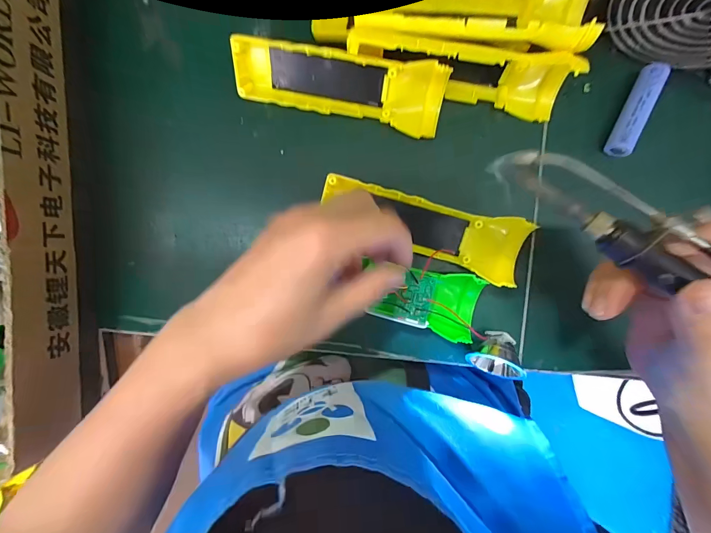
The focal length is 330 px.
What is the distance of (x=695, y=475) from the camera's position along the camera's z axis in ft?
0.720

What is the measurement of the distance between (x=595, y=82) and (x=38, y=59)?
420mm

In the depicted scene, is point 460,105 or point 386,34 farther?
point 460,105

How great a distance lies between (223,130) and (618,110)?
1.043ft

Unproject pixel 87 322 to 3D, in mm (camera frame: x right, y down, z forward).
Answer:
(-225, 47, 279)

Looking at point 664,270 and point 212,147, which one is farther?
point 212,147

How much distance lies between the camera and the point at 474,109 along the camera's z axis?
267mm

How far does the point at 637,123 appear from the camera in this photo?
0.810 feet

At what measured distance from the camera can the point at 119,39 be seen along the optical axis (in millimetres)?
283

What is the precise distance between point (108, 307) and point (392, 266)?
0.265 meters

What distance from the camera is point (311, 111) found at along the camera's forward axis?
0.266 metres

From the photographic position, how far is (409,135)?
266 mm

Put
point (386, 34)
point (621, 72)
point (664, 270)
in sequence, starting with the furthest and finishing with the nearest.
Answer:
1. point (621, 72)
2. point (386, 34)
3. point (664, 270)

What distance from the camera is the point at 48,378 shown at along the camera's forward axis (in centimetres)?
24.4

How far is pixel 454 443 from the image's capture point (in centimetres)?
19.4

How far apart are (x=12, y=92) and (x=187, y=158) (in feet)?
0.353

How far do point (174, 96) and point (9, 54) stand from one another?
98 mm

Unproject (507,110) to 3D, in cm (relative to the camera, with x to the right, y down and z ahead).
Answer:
(12.1, -12.4, 26.4)

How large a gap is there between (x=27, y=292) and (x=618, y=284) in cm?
37.3

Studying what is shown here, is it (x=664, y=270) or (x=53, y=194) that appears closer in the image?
(x=664, y=270)

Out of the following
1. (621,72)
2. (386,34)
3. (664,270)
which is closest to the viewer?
(664,270)

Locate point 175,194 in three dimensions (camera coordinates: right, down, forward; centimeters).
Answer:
(-15.5, -6.2, 28.6)

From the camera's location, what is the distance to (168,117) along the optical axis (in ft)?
0.923
